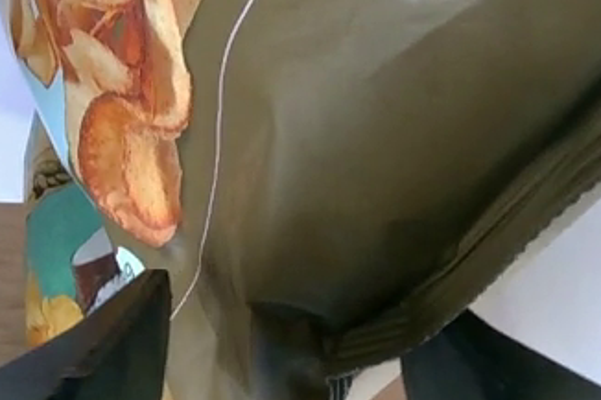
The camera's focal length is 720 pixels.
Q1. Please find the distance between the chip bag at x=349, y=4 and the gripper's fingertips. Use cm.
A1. About 7.4 cm straight-line.

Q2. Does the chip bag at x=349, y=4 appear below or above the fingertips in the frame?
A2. In the frame, the chip bag at x=349, y=4 is above the fingertips.

